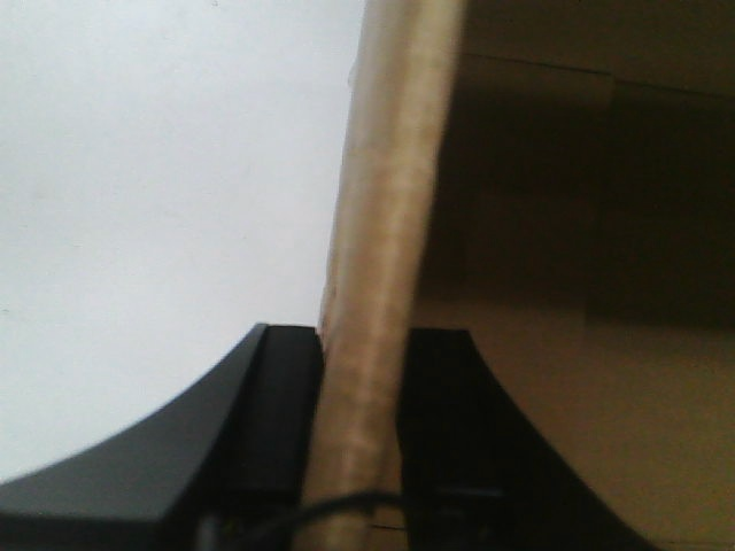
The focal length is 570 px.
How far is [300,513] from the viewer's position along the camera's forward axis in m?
0.07

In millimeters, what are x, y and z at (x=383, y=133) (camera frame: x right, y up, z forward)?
(4, 16, 79)

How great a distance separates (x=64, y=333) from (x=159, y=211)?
3.70 inches

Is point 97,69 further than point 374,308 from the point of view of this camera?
Yes

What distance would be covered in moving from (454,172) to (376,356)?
26.6 centimetres

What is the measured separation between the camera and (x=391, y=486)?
189mm

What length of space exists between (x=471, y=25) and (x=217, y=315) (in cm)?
22.7

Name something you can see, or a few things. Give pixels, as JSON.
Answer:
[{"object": "thin black cable", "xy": [346, 503]}]

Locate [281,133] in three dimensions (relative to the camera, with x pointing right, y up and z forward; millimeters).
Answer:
(-47, 76, 367)

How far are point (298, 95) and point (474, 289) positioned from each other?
6.66 inches

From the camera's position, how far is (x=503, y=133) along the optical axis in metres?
0.33

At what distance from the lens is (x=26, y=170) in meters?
0.36

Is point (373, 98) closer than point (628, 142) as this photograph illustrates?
Yes

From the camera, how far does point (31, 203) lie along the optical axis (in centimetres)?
35.5

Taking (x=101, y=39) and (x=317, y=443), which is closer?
(x=317, y=443)

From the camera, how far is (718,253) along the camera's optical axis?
342 mm

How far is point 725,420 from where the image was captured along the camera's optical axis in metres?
0.32

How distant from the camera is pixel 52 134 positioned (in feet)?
1.18
